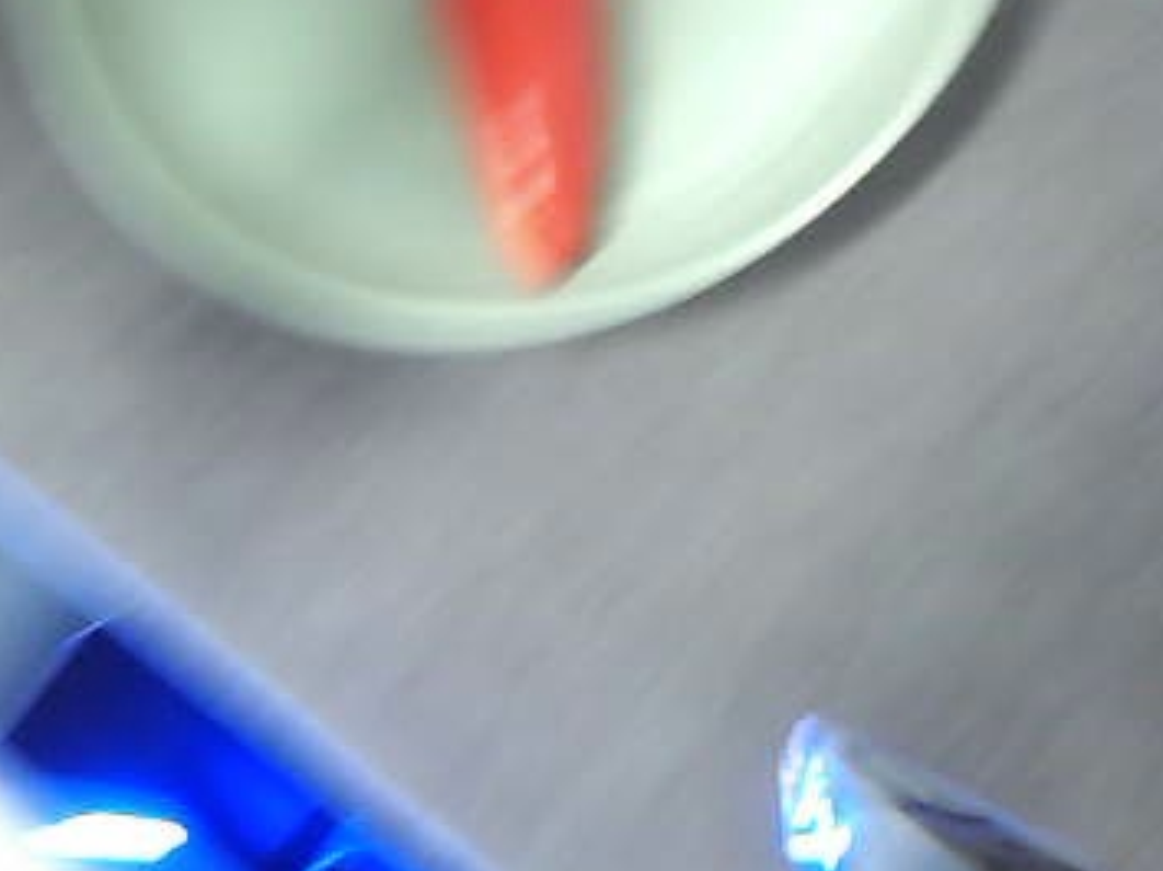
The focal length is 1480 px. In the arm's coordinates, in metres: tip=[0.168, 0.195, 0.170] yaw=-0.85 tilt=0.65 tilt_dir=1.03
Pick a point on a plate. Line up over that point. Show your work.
Plate: at (773, 60)
Spot straight below the gripper: (549, 808)
Error right in the picture: about 0.049 m
Error up in the picture: about 0.147 m
Picture right, in the arm's axes = (cos(yaw), sin(yaw)) = (cos(-0.85), sin(-0.85)) = (0.660, -0.751)
Picture up, in the arm's axes = (-sin(yaw), cos(yaw)) = (0.751, 0.660)
Move = error right * picture right + error up * picture up = 0.049 * (0.660, -0.751) + 0.147 * (0.751, 0.660) = (0.143, 0.060) m
New position = tip + move = (0.168, 0.195) + (0.143, 0.060) = (0.311, 0.255) m
Distance to move = sqrt(0.143^2 + 0.060^2) = 0.155 m
Lined up already (within 0.02 m)? 0.155 >= 0.02, so no
